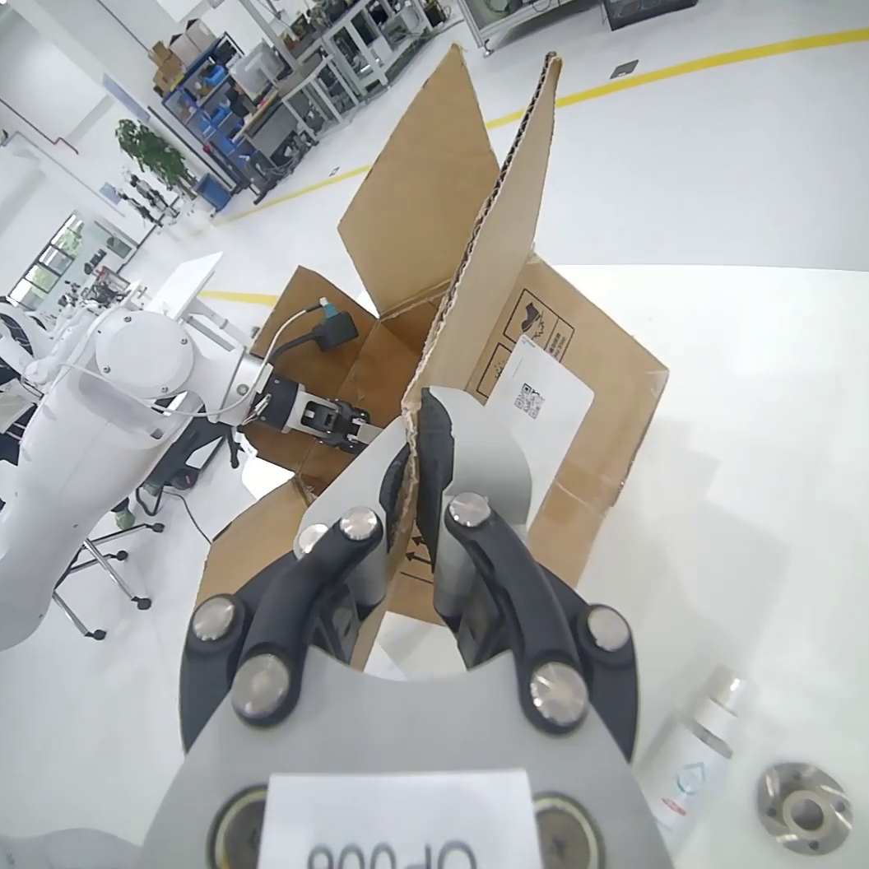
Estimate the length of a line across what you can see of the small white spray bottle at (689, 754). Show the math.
Physical size ≈ 4.1 cm
Edge pixels: (665, 740), (721, 773)
Size in pixels = √((721 − 665)² + (773 − 740)²) = 65 px
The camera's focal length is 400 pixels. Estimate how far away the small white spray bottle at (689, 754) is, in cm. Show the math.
Depth = focal length × physical size / size in pixels = 400 × 4.1 / 65 = 25.2 cm
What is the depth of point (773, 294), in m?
0.405
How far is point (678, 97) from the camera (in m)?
1.547
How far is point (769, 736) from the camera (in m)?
0.256
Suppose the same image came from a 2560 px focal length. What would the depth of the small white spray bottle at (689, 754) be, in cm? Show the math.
Depth = focal length × physical size / size in pixels = 2560 × 4.1 / 65 = 161.5 cm
